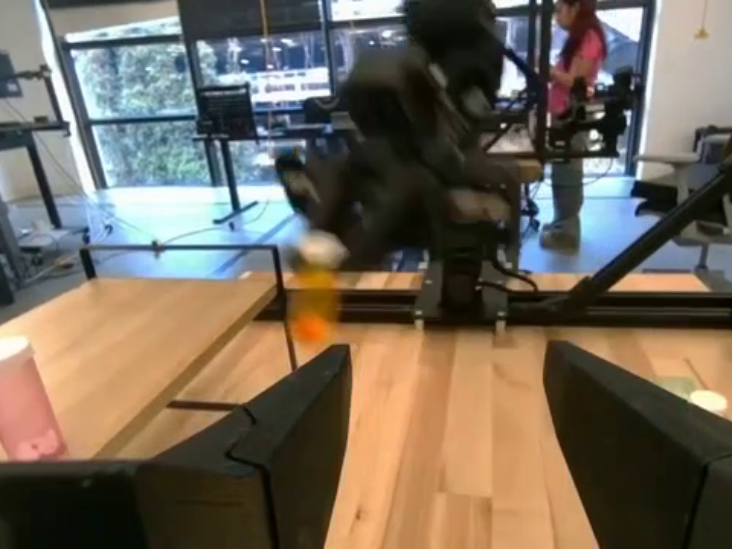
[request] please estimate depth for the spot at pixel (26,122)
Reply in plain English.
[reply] Along the camera's viewing axis, the spot at pixel (26,122) is 142.4 in out.
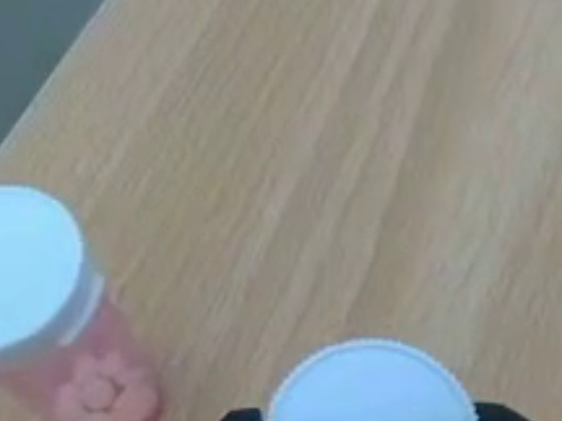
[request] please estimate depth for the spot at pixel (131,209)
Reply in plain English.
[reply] Along the camera's viewing axis, the spot at pixel (131,209) is 7.6 in out.
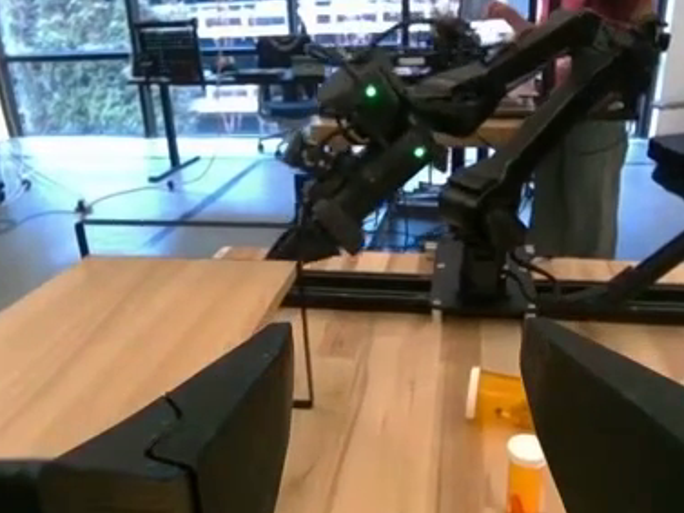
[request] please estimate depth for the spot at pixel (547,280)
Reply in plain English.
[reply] Along the camera's viewing axis, the spot at pixel (547,280) is 29.3 in out.
